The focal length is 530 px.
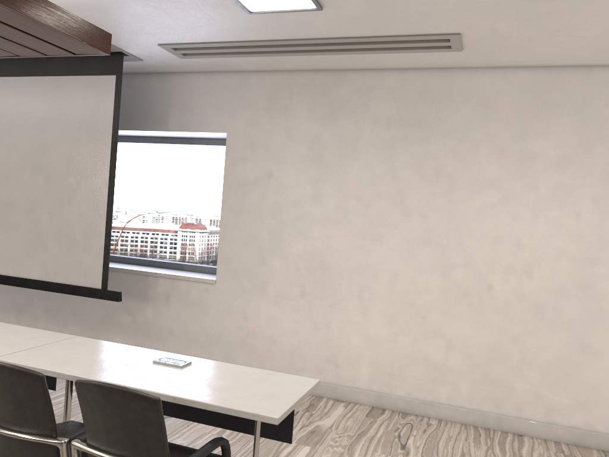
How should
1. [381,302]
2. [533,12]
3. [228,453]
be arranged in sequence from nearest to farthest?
[228,453], [533,12], [381,302]

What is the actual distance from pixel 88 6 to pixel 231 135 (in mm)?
1733

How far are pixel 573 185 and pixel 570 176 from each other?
0.07 metres

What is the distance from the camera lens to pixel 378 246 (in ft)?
15.1

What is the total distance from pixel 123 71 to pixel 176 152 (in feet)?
3.17

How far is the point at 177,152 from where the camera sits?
18.8 ft

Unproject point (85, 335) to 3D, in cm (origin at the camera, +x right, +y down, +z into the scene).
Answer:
(-232, 114, 559)

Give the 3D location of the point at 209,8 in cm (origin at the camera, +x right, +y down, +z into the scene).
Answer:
(-63, -147, 351)

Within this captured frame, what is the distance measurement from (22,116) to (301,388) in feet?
13.6

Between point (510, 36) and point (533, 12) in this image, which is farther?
point (510, 36)

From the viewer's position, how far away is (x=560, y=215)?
4139 mm

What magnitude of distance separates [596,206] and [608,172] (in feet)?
0.89

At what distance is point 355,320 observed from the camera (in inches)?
183

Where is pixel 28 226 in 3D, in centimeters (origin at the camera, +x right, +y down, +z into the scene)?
(-264, -2, 504)

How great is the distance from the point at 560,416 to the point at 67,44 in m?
4.34

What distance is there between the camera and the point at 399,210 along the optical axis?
4541 millimetres

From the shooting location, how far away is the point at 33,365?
253cm

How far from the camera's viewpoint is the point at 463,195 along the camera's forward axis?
4371 mm

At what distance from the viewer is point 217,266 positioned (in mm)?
5095

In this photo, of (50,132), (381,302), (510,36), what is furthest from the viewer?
(50,132)

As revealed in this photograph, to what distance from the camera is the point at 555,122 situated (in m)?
4.15

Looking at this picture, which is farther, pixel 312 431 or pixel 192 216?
pixel 192 216

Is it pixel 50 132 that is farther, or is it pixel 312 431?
pixel 50 132
